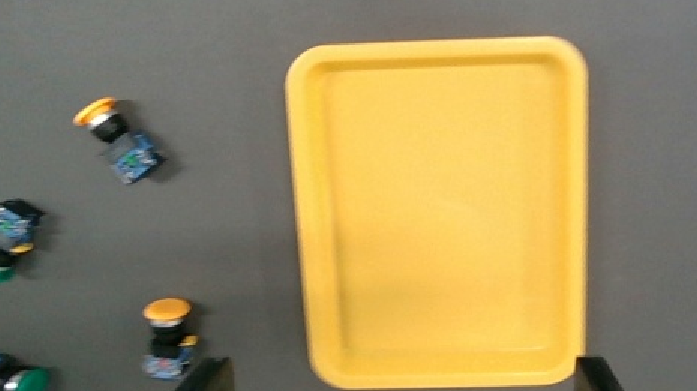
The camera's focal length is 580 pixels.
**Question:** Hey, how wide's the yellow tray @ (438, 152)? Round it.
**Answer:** 27 cm

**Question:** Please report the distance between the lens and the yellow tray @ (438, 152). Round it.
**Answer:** 56 cm

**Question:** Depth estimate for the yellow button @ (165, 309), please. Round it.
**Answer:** 58 cm

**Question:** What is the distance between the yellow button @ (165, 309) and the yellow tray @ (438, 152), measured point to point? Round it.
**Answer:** 32 cm

